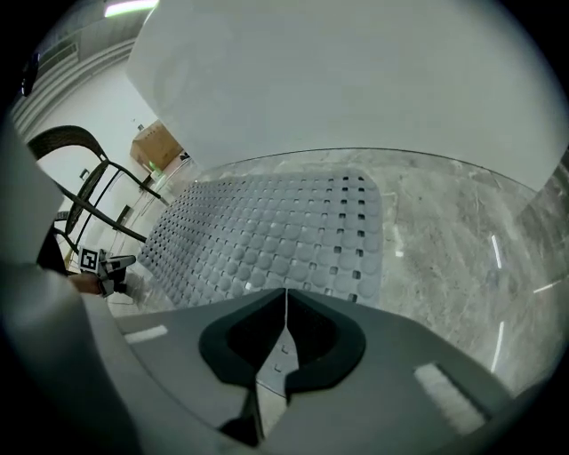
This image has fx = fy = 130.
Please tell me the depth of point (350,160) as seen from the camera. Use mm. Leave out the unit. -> 265
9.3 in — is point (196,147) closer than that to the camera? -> No.
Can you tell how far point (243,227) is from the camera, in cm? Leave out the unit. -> 25.9
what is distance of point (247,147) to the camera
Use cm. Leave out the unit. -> 38.0
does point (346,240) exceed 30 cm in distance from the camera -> No.
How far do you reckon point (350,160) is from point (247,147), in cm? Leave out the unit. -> 30.6
